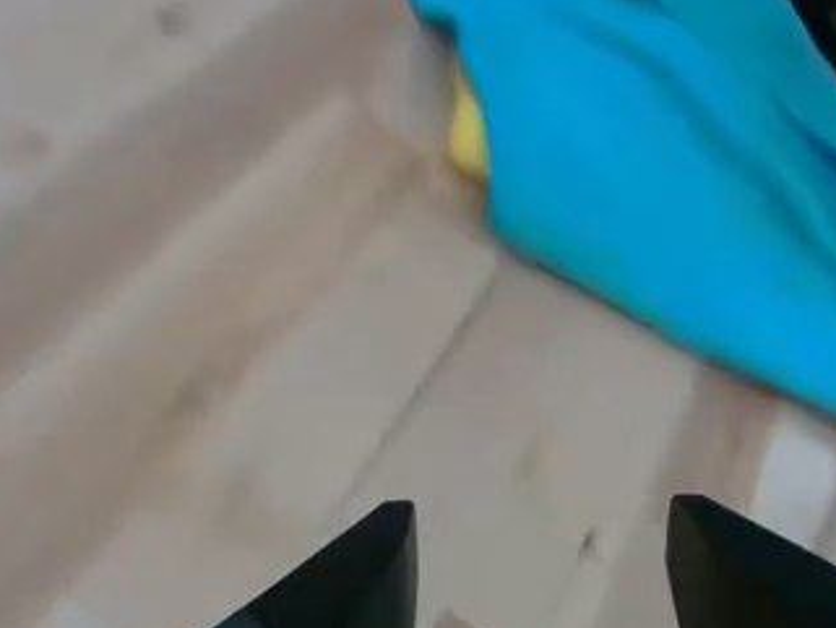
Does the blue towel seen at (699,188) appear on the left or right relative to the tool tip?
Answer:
Right
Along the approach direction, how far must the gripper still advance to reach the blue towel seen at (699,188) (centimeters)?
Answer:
28.1cm
